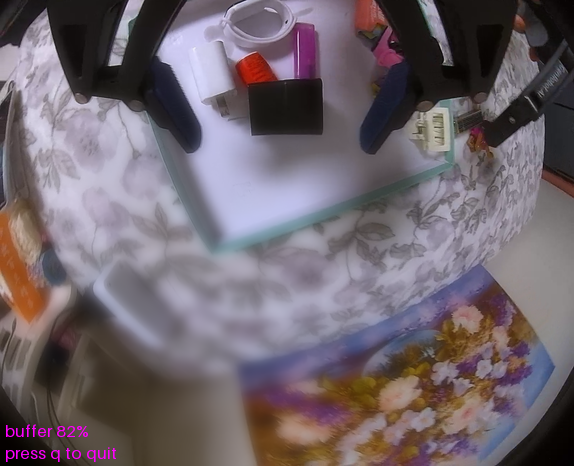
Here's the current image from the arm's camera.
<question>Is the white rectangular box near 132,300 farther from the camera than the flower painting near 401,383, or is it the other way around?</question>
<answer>As for the white rectangular box near 132,300 and the flower painting near 401,383, the farther away is the flower painting.</answer>
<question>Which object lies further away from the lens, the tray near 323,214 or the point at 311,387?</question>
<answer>Of the tray near 323,214 and the point at 311,387, the one farther from the camera is the point at 311,387.</answer>
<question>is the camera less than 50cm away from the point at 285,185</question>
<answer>Yes.</answer>
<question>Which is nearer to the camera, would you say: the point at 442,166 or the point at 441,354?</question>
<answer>Measured from the camera, the closer of the point at 442,166 and the point at 441,354 is the point at 442,166.</answer>
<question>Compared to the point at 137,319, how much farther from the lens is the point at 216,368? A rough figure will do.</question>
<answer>The depth gap between the point at 137,319 and the farther point at 216,368 is 13cm.</answer>
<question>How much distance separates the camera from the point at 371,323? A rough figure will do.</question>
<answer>Looking through the camera, the point at 371,323 is about 34cm away.</answer>
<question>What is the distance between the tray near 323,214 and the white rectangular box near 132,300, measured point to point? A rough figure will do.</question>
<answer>In the real scene, the tray near 323,214 and the white rectangular box near 132,300 are separated by 23cm, point to point.</answer>
